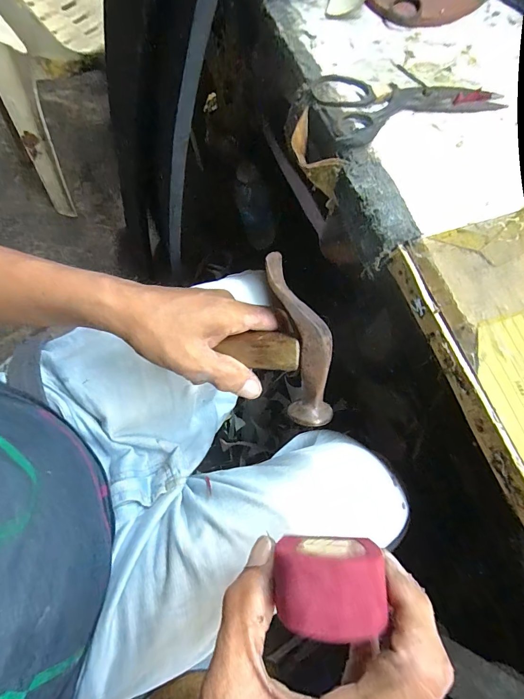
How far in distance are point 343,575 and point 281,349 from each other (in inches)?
6.08

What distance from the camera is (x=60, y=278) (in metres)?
0.270

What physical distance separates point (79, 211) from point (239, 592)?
122.1 centimetres

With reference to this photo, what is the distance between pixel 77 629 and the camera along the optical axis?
26.6 cm

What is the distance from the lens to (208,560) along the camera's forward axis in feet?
0.941

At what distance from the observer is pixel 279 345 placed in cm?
27.7

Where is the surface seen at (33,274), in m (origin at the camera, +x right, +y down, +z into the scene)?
(-0.171, -0.056, 0.269)

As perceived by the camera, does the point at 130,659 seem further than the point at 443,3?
No

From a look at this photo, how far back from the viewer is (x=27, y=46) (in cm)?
69.2

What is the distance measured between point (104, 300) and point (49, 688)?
0.932 feet

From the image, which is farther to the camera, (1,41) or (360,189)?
(1,41)

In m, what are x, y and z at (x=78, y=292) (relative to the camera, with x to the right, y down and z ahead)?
(-0.137, -0.043, 0.268)

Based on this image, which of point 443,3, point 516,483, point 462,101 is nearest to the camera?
point 516,483

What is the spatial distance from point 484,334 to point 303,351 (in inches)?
4.98

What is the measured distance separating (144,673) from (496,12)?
718 mm

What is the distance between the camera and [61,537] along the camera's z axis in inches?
10.39

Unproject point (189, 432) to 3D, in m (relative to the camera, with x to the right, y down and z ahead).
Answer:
(-0.090, 0.103, 0.446)

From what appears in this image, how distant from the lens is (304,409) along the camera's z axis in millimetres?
287

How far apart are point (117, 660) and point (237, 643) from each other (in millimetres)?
182

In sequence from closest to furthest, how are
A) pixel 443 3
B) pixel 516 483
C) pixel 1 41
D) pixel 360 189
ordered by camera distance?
1. pixel 516 483
2. pixel 360 189
3. pixel 443 3
4. pixel 1 41

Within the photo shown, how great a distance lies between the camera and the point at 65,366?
1.220ft

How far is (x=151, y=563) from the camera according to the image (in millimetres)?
304

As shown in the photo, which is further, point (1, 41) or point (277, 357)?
point (1, 41)
